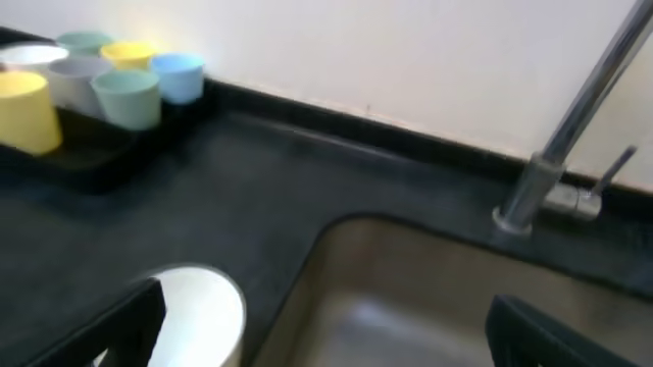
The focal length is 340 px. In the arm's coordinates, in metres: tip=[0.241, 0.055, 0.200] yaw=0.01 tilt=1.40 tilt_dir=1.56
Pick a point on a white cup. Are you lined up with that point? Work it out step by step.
White cup: at (196, 312)
Spot straight below the gripper: below the picture
Error right in the picture ≈ -0.067 m
Error up in the picture ≈ 0.047 m
Picture right, in the arm's axes = (cos(yaw), sin(yaw)) = (cos(0.01), sin(0.01)) = (1.000, 0.010)
Picture up, in the arm's axes = (-sin(yaw), cos(yaw)) = (-0.010, 1.000)
Move = error right · picture right + error up · picture up = -0.067 · (1.000, 0.010) + 0.047 · (-0.010, 1.000) = (-0.067, 0.046) m
Goal = tip + move = (0.241, 0.055) + (-0.067, 0.046) = (0.174, 0.101) m
Distance to move = √((-0.067)² + 0.046²) = 0.081 m
Lined up (within 0.02 m)? 0.081 ≥ 0.02, so no
